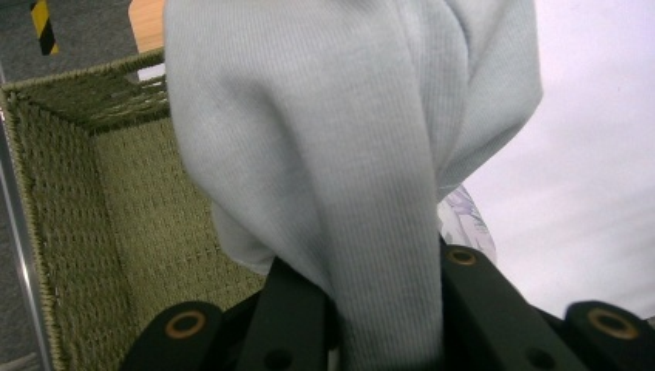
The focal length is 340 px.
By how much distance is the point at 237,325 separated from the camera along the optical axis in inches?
2.85

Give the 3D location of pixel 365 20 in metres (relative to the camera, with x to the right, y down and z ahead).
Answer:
(0.007, -0.030, 0.060)

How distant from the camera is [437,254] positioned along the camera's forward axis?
6.6 centimetres

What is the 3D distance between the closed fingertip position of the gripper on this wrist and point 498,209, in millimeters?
358

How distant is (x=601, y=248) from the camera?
409 millimetres

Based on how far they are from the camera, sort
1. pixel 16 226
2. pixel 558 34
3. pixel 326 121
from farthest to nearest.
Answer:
pixel 16 226 > pixel 558 34 > pixel 326 121

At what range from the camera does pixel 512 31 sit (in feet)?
0.237

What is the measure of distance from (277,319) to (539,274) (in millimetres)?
441

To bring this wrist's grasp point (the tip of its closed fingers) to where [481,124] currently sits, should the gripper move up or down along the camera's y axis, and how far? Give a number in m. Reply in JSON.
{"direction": "up", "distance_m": 0.021}

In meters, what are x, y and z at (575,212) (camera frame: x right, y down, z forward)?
(0.307, 0.033, 0.413)

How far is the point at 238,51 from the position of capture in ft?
0.214

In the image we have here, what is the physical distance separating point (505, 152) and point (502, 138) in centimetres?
38.0

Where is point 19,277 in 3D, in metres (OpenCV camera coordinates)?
(-0.945, 0.281, 1.021)

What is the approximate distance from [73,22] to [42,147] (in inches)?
43.03

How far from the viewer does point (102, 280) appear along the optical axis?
0.343 metres

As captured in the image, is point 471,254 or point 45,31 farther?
point 45,31

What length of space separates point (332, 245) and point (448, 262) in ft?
0.100

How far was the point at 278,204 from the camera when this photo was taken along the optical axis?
0.230 feet

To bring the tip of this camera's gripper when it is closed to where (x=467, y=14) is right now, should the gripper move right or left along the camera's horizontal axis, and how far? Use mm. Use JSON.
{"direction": "right", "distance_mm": 18}

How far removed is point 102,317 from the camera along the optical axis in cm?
32.7

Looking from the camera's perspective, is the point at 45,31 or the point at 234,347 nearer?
the point at 234,347

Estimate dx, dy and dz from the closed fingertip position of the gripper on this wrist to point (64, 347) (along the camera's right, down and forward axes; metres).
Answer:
(-0.227, 0.126, 0.161)

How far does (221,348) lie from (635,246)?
0.529 metres

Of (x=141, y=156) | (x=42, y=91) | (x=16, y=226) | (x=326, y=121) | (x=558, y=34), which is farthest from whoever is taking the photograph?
(x=16, y=226)

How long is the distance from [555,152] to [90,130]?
0.569 m

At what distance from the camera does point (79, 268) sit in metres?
0.317
